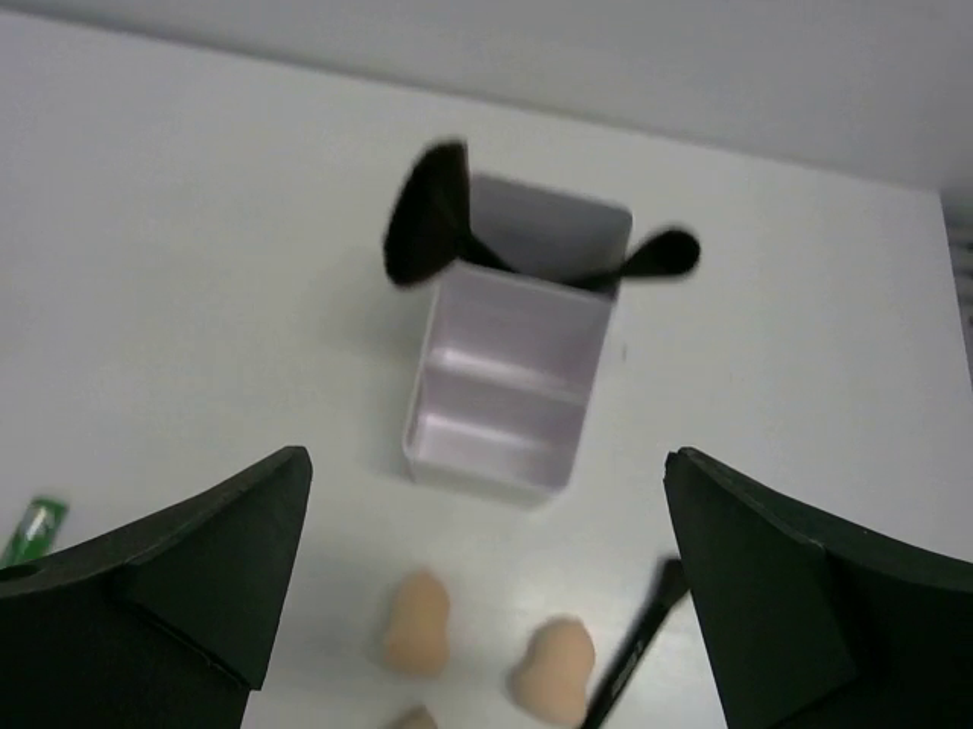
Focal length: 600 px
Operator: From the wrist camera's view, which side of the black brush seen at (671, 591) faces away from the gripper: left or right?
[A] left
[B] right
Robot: B
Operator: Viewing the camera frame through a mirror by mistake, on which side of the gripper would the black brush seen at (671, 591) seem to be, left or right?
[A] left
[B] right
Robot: A
